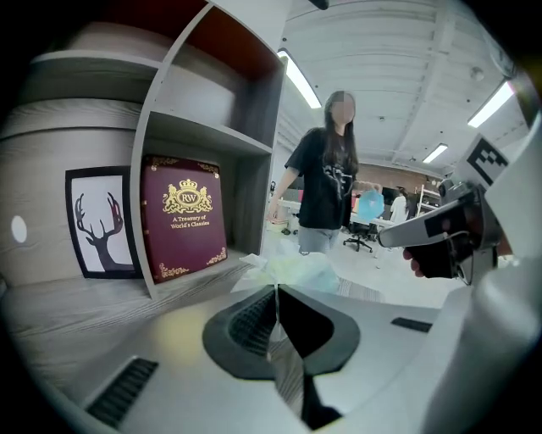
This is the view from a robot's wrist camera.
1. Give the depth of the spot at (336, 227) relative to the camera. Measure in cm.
66.6
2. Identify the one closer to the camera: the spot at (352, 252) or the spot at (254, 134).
spot at (254, 134)
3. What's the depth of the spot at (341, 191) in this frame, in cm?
64.1
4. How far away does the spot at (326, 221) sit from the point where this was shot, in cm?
64.2
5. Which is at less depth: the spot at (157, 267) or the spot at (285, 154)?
spot at (157, 267)
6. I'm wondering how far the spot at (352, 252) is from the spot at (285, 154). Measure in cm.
404.4
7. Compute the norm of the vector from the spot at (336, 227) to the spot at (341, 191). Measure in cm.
20.4
